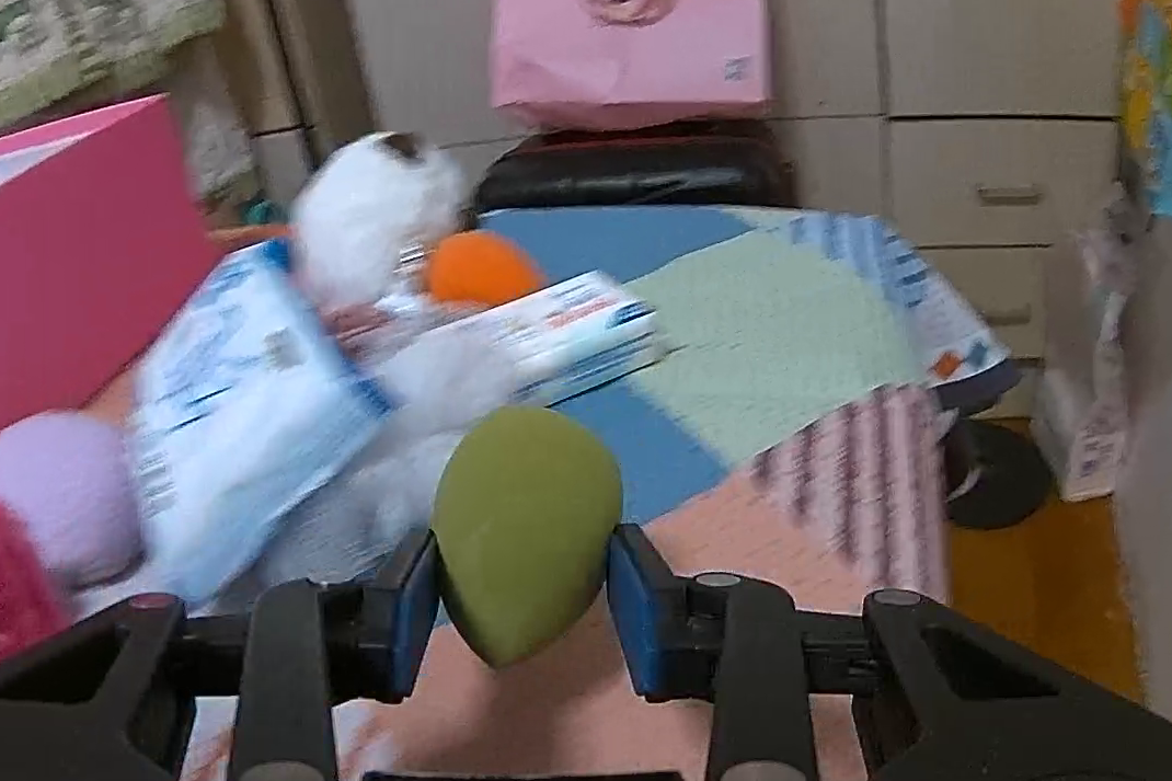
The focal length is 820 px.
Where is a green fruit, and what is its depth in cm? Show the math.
Position in the image: (530, 496)
Endpoints: (485, 660), (554, 411)
Size in the image = sqrt((554 - 485)**2 + (660 - 411)**2) = 258 px
Physical size ~ 4.6 cm
Depth = focal length * physical size / size in the image = 820 * 4.6 / 258 = 14.6 cm
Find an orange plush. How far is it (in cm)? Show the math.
Position in the image: (481, 270)
Endpoints: (428, 262), (540, 273)
Size in the image = sqrt((540 - 428)**2 + (273 - 262)**2) = 113 px
Physical size ~ 4.2 cm
Depth = focal length * physical size / size in the image = 820 * 4.2 / 113 = 30.5 cm
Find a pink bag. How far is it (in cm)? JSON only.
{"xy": [628, 16], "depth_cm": 83.7}
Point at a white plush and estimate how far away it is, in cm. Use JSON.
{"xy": [371, 205], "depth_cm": 31.2}
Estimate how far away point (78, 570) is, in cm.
22.1
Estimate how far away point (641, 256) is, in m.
0.367
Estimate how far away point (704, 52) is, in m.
0.814
